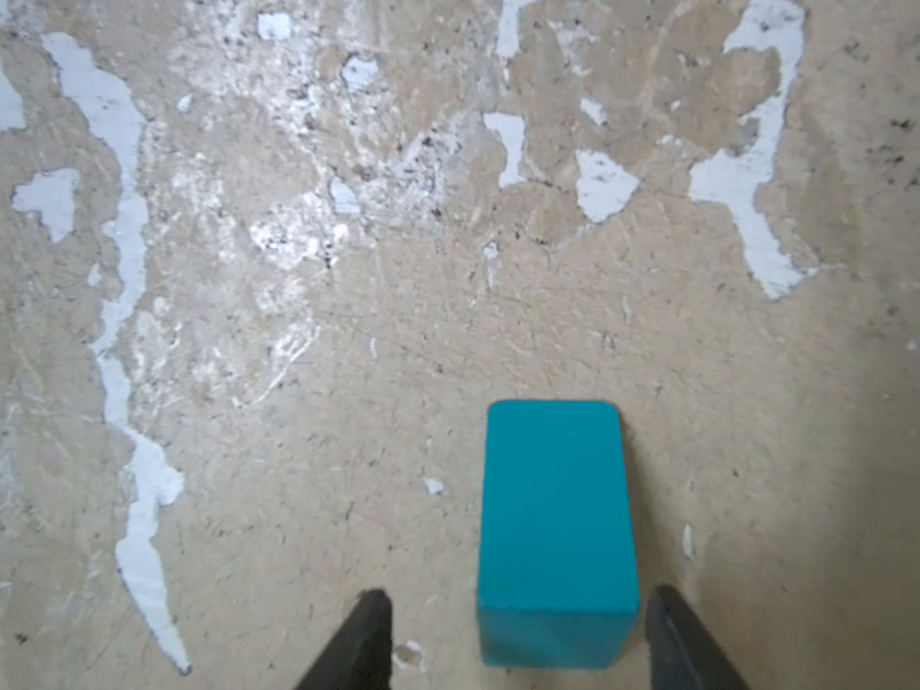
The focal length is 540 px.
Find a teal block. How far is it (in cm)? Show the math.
Location: (557, 591)
Edges: (481, 534), (632, 534)
Size in the image = 632 - 481 = 151 px
Actual size ≈ 2.9 cm
Distance from the camera = focal length * actual size / size in the image = 540 * 2.9 / 151 = 10.4 cm
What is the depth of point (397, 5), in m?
0.121
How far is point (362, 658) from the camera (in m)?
0.079
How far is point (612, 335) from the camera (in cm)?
12.2
